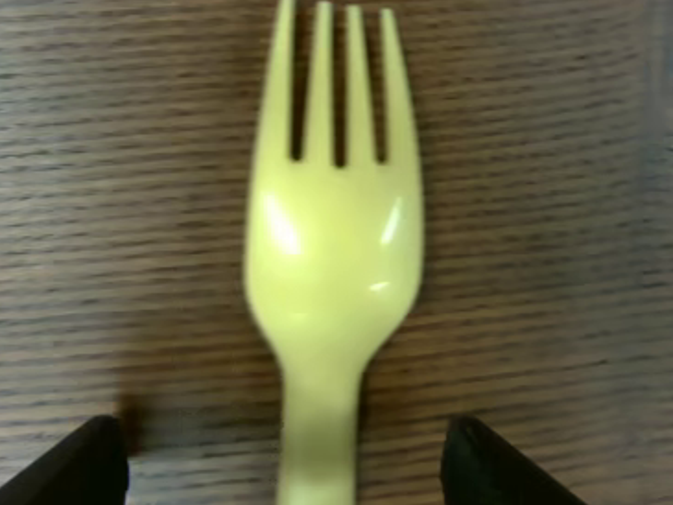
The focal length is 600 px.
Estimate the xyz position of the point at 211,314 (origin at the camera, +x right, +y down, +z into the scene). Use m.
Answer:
(-0.021, 0.010, 0.098)

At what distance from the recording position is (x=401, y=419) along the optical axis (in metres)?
0.11

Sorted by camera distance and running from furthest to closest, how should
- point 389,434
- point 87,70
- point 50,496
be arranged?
point 389,434
point 87,70
point 50,496

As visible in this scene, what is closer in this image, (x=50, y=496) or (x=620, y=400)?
(x=50, y=496)

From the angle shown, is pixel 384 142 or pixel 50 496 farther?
pixel 384 142

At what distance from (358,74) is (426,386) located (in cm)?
5.4

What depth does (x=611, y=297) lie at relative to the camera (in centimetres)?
10.7

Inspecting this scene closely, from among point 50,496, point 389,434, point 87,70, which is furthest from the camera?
point 389,434

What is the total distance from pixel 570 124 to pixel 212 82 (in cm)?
5.8

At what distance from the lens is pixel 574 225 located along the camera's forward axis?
103 mm

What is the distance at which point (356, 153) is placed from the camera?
0.298 ft

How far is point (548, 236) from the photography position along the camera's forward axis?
0.338 ft

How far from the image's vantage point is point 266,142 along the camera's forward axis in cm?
8.9

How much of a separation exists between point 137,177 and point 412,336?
2.06 inches

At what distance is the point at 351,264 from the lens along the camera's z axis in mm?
92

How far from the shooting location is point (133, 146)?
3.55 inches

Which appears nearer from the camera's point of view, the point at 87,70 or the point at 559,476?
the point at 87,70

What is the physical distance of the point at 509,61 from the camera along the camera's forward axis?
96mm

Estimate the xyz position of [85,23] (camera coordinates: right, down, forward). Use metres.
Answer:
(-0.037, -0.034, 0.085)

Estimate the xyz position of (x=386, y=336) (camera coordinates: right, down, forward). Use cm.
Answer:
(0.8, 1.4, 10.0)

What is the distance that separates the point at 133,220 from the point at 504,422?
73mm

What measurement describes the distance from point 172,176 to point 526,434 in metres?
0.08

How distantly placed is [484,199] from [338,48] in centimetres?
3.4
